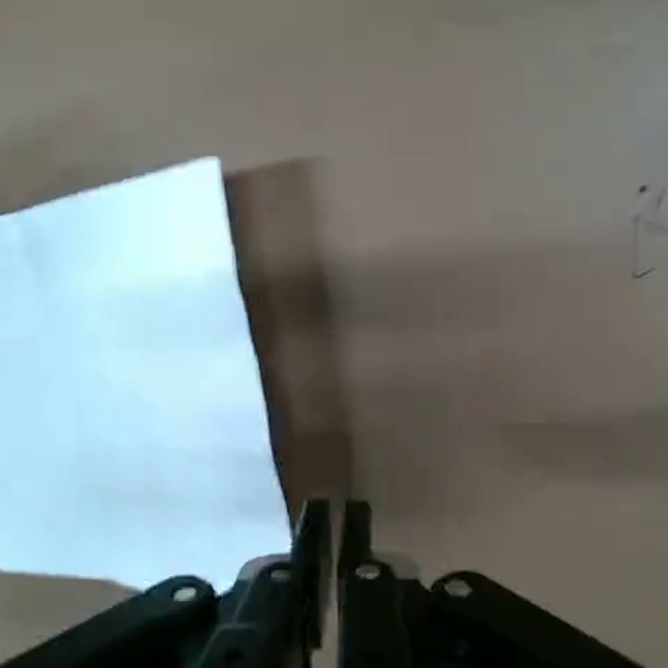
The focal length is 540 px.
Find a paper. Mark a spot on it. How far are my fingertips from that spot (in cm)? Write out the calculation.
Where the fingertips would meet: at (339, 525), depth ≈ 15.6 cm
Paper: at (96, 427), depth ≈ 26.8 cm
Ahead = object depth − fingertip depth = 26.8 − 15.6 = 11.2 cm
Right of the fingertips ≈ -12.8 cm
Down from the fingertips ≈ -0.9 cm
Straight-line distance = √(ahead² + right² + down²) = √(11.2² + (-12.8)² + (-0.9)²) = 17.0 cm
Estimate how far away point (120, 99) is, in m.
0.226
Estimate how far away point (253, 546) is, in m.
0.252
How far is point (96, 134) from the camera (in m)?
0.233
